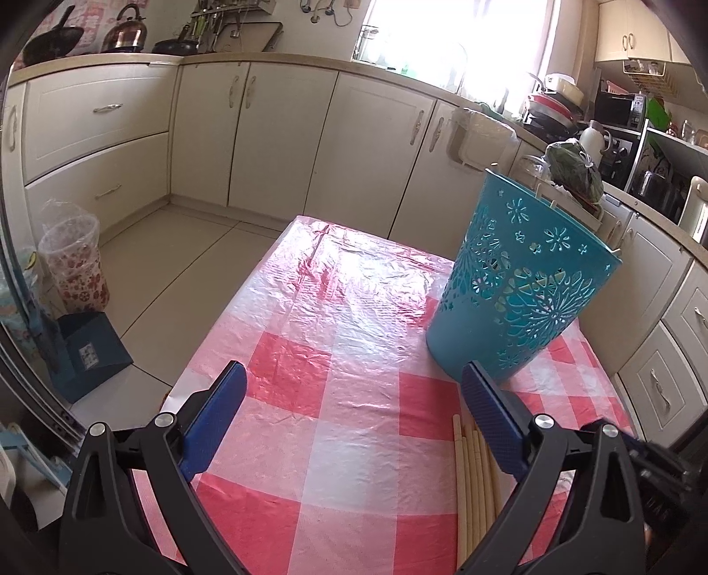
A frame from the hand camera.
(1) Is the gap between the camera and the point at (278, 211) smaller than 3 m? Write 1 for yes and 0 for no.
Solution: 1
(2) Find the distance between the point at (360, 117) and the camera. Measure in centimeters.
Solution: 85.4
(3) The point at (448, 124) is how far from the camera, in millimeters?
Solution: 818
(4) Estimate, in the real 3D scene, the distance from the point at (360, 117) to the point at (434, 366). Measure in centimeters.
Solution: 93.5
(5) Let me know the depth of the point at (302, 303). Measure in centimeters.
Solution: 23.4
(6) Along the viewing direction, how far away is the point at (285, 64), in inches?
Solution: 29.3
